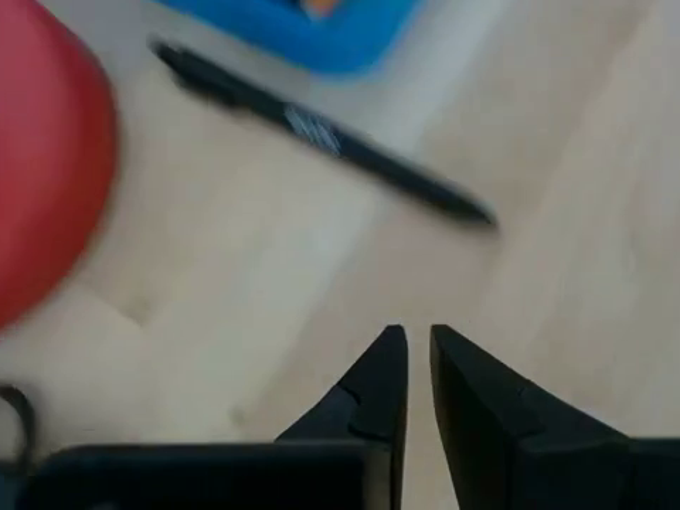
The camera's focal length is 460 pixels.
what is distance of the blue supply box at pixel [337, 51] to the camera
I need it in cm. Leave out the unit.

16.1

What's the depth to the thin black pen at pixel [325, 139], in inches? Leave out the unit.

6.9

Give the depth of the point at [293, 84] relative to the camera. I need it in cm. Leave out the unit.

18.4

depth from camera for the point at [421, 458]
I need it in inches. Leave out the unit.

5.9

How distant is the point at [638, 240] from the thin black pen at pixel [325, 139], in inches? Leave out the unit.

4.8

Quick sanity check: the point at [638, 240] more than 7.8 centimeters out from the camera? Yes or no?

Yes.

